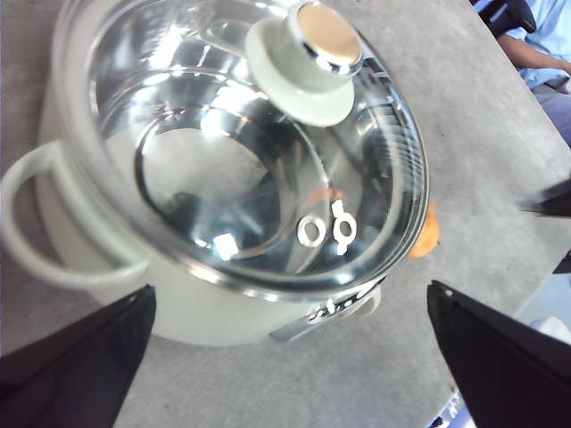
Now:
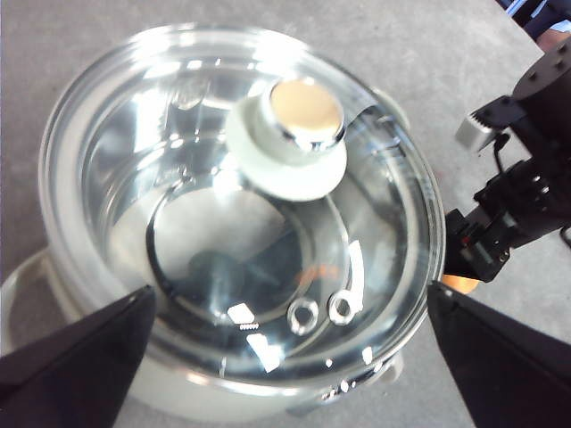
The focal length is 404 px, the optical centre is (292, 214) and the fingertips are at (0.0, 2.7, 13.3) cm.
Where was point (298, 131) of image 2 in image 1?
[321, 51]
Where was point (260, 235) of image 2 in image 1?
[243, 178]
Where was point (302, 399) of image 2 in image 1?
[287, 320]
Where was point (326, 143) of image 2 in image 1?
[343, 70]
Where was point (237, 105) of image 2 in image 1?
[258, 26]
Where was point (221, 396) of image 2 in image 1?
[224, 300]
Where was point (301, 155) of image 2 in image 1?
[318, 78]
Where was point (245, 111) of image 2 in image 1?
[266, 32]
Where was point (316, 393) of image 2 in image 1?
[304, 313]
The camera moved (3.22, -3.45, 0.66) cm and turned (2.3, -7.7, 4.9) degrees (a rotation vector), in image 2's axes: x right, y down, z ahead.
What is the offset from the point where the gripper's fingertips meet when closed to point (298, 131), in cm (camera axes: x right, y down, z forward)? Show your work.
Same point in image 1: (321, 51)
Lens distortion: small
Corrected for the turn = (321, 51) rotated by (-2.3, 7.7, -4.9) degrees = (362, 63)
Disparity in y = 63 - 131 = -68 px
Pixels from centre = 63 - 214 = -151 px
Depth = (focal length · move down - pixels from centre · move ahead) / disparity = (404 · (-3.45) - (-151) · 0.66) / (-68) = (-1393.8 - (-99.66)) / (-68) = -1294.14 / (-68) = 19.0 cm
Right of the camera = (x - centre x) · depth / focal length = (298 - 292) · 19.0 / 404 = 0.3 cm
Down from the camera = (y - centre y) · depth / focal length = (131 - 214) · 19.0 / 404 = -3.9 cm
From the fingertips = (right, down, depth) - fingertips = (0.3, -3.9, 19.0) - (0.0, 2.7, 13.3) = (0.3, -6.6, 5.7) cm
Would the fingertips close on that exact spot? no
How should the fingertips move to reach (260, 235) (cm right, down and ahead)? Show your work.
Same point in image 1: (243, 178)
Lens distortion: small
Corrected for the turn = (243, 178) rotated by (-2.3, 7.7, -4.9) degrees = (295, 196)
Disparity in y = 196 - 235 = -39 px
Pixels from centre = 196 - 214 = -18 px
Depth = (focal length · move down - pixels from centre · move ahead) / disparity = (404 · (-3.45) - (-18) · 0.66) / (-39) = (-1393.8 - (-11.88)) / (-39) = -1381.92 / (-39) = 35.4 cm
Right of the camera = (x - centre x) · depth / focal length = (260 - 292) · 35.4 / 404 = -2.8 cm
Down from the camera = (y - centre y) · depth / focal length = (235 - 214) · 35.4 / 404 = 1.8 cm
From the fingertips = (right, down, depth) - fingertips = (-2.8, 1.8, 35.4) - (0.0, 2.7, 13.3) = (-2.8, -0.9, 22.1) cm
Would the fingertips close on that exact spot? no
